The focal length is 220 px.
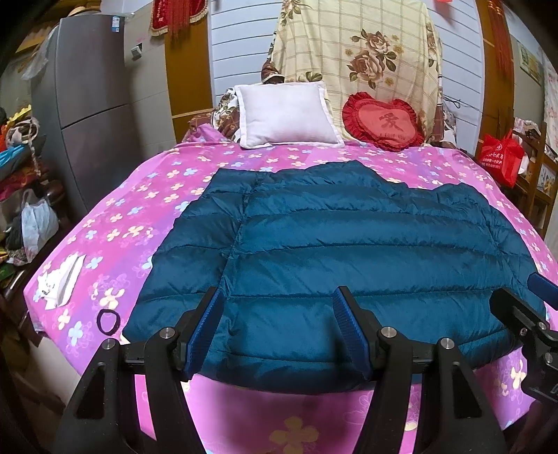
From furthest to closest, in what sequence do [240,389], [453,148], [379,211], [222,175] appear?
[453,148] → [222,175] → [379,211] → [240,389]

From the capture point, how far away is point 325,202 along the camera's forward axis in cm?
24.2

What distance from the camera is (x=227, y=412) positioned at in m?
0.142

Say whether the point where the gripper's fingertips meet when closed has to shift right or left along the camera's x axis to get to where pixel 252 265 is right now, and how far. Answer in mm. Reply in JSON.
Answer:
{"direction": "left", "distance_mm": 25}

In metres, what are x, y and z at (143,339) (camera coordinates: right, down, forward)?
(-0.121, 0.093, 0.146)

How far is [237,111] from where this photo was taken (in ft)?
2.895

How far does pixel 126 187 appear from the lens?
0.551 meters

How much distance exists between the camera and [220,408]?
14.5 centimetres

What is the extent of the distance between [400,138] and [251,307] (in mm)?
1076

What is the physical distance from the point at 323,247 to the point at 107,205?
0.618 m

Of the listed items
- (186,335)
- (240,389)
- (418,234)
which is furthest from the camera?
(418,234)

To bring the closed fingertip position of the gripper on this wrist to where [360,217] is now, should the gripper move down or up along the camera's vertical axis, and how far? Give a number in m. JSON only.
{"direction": "up", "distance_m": 0.053}

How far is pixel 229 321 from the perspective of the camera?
0.552 feet

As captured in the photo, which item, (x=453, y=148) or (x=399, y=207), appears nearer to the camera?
(x=399, y=207)

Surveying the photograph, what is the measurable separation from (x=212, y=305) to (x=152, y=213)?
16.53 inches

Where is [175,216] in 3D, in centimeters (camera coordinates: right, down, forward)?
(-21.4, -3.6, 40.5)

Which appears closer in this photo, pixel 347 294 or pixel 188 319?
pixel 188 319

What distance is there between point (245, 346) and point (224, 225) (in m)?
0.142

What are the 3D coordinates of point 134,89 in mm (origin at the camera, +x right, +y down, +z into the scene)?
(-1135, -1133, 1095)

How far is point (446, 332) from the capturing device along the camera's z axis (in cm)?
12.3

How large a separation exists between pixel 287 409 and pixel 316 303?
0.107 metres

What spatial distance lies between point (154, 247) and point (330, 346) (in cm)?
32.4

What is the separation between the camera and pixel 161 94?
1125 mm

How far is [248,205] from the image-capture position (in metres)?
0.278

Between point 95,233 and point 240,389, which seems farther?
point 95,233

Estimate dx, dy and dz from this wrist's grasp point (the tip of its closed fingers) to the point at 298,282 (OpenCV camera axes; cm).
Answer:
(1.6, 0.6, 4.9)

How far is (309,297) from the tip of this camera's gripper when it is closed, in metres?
0.050
